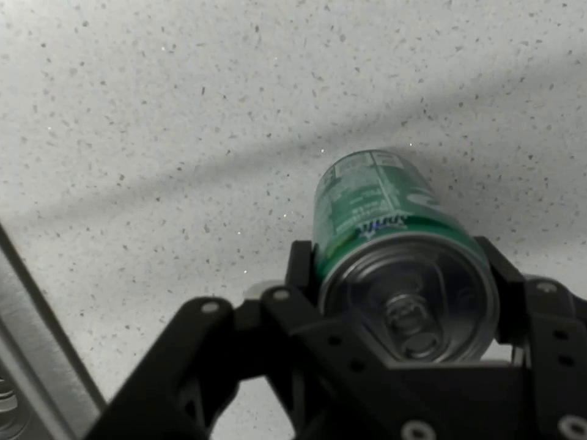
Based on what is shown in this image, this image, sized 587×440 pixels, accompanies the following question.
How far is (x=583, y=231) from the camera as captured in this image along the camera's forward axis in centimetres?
25.9

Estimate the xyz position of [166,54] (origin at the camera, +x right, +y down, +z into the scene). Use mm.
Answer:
(-61, -81, 218)

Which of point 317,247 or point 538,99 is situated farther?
point 538,99

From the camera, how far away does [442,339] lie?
13.7 centimetres

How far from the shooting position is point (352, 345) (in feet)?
0.300

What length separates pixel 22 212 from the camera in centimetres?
24.8

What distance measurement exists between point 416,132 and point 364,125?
0.093ft

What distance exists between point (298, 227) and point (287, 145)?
0.155 ft

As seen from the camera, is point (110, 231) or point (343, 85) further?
point (110, 231)

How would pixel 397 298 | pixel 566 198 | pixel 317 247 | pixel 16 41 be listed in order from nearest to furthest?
pixel 397 298
pixel 317 247
pixel 16 41
pixel 566 198

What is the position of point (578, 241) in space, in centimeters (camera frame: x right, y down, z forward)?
(17.0, 1.3, 26.1)

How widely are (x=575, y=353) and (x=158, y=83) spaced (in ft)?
0.676

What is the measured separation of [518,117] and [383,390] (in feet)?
0.670

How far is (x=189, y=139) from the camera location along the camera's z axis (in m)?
0.234

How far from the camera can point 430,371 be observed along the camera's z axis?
0.093 metres

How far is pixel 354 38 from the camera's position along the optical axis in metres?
0.216

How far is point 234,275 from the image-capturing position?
10.44 inches

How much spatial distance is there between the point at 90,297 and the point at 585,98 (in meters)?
0.297

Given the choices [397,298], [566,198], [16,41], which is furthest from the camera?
[566,198]

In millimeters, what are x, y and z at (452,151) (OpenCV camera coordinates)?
(86, -37, 239)

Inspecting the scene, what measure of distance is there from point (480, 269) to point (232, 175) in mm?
147

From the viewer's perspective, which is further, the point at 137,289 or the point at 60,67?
the point at 137,289

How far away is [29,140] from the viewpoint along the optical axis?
0.232 metres
